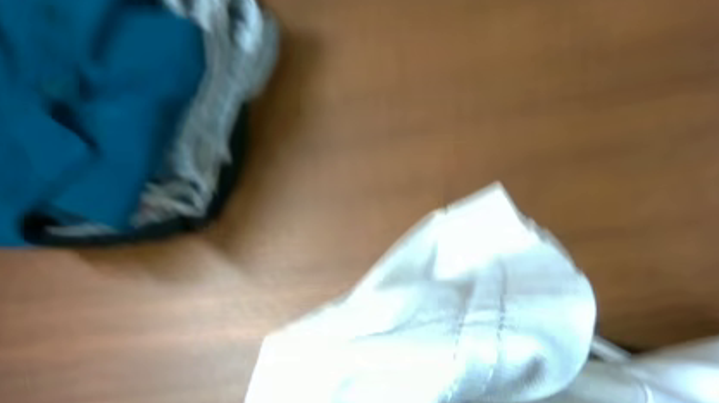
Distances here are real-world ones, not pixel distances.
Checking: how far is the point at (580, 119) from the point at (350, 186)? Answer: It's about 175 mm.
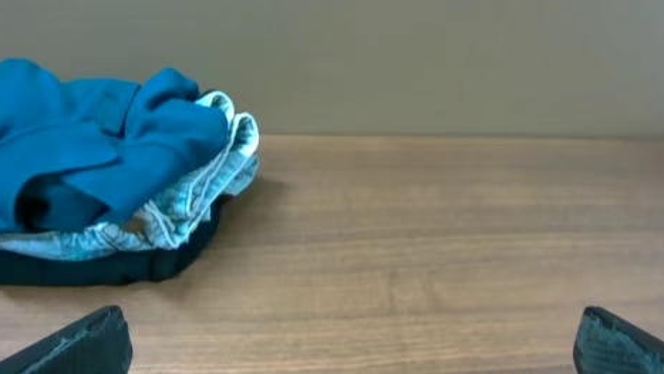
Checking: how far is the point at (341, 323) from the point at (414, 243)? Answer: It's about 121 mm.
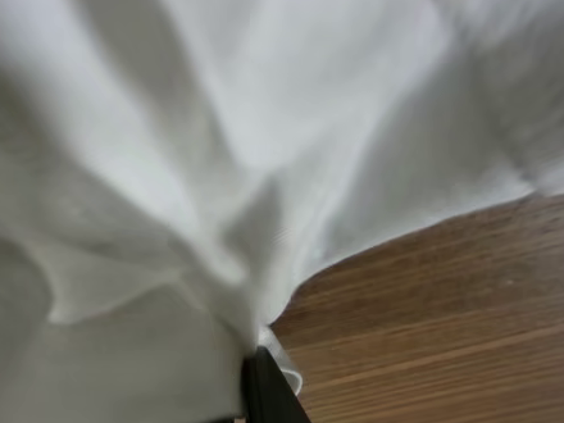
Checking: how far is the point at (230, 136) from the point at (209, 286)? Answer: It's about 37 mm.
